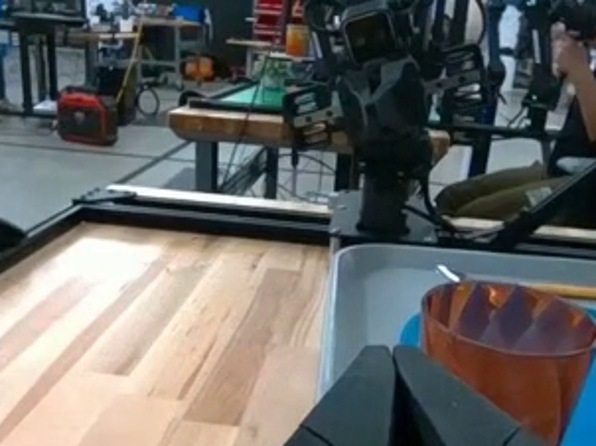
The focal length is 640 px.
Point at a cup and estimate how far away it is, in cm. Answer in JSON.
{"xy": [523, 318], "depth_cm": 35.6}
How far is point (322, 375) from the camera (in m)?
0.441
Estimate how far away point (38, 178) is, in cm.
400.2
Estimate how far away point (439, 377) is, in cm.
9.1
